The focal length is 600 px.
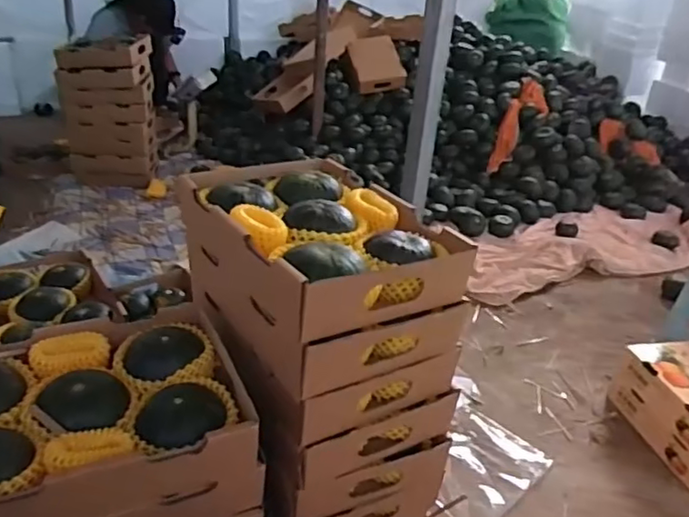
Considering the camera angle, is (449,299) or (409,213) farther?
(409,213)

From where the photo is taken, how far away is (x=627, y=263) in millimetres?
2105

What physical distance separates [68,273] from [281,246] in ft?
2.711

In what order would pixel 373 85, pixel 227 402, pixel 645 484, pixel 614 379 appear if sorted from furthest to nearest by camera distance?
pixel 373 85
pixel 614 379
pixel 645 484
pixel 227 402

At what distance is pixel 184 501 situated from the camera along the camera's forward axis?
59.6 centimetres

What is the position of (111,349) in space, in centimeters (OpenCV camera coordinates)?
(-27.5, 10.7, 68.7)

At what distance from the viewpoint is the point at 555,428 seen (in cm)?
139.8

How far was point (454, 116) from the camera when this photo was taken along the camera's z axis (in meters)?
2.715

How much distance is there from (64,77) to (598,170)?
92.07 inches

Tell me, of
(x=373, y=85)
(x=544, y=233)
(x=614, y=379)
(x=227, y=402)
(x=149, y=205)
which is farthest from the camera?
(x=373, y=85)

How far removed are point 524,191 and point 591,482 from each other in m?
1.400

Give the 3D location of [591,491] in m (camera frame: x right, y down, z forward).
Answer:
(0.491, 0.465, 1.227)

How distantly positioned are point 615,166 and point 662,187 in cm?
22.0

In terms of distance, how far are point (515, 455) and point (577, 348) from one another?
506 mm

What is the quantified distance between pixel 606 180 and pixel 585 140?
0.191m

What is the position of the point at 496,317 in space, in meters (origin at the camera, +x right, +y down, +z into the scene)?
(0.445, 0.174, 1.798)

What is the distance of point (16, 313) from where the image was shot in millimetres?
1155

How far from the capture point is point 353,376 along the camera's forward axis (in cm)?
64.2

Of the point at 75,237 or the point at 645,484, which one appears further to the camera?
the point at 75,237

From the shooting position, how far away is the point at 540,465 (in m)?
1.269

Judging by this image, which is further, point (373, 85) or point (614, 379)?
point (373, 85)

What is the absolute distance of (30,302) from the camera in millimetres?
1177

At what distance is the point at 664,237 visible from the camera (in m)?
2.236
